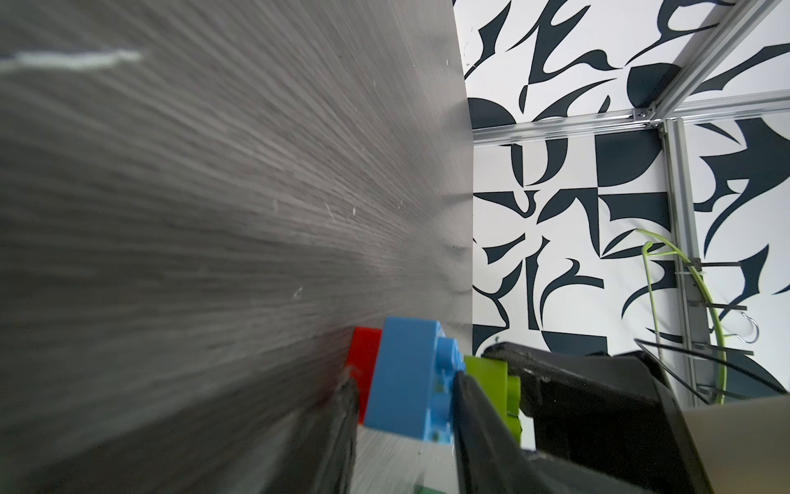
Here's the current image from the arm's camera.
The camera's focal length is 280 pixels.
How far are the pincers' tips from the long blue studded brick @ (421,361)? about 1.8 centimetres
